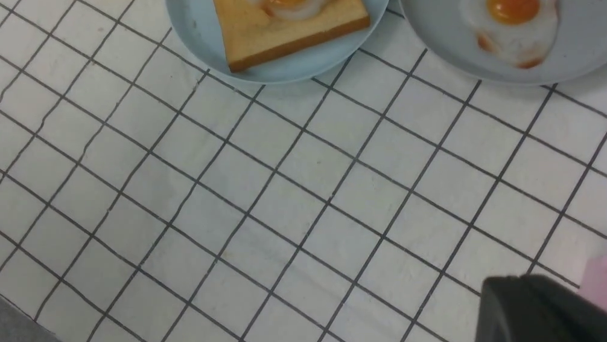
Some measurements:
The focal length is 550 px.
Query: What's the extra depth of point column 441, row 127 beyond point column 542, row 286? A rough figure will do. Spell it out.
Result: thirty-two centimetres
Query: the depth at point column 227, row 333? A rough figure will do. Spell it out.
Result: forty centimetres
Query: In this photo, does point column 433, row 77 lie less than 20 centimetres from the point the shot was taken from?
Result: no
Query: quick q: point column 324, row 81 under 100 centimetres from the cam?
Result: yes
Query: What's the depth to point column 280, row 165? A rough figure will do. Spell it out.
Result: forty-two centimetres
